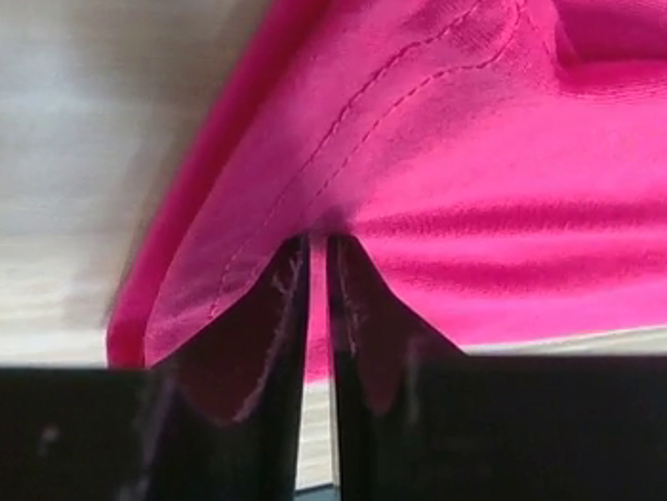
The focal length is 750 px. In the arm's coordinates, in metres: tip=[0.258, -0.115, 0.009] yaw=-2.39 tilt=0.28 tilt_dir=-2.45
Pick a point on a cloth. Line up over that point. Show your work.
Cloth: at (614, 80)
Going straight down, the gripper lands at: (318, 242)
Gap right in the image ≈ 0.048 m
Gap up in the image ≈ 0.040 m
Image right, in the arm's axes = (cos(yaw), sin(yaw)) = (cos(-2.39), sin(-2.39)) = (-0.731, -0.683)
Image up, in the arm's axes = (-sin(yaw), cos(yaw)) = (0.683, -0.731)
Move = gap right * image right + gap up * image up = 0.048 * (-0.731, -0.683) + 0.040 * (0.683, -0.731) = (-0.008, -0.062) m
Goal = tip + move = (0.258, -0.115) + (-0.008, -0.062) = (0.250, -0.177) m
Distance to move = sqrt((-0.008)^2 + (-0.062)^2) = 0.063 m
Lined up to begin with (within 0.02 m)? 0.063 >= 0.02, so no
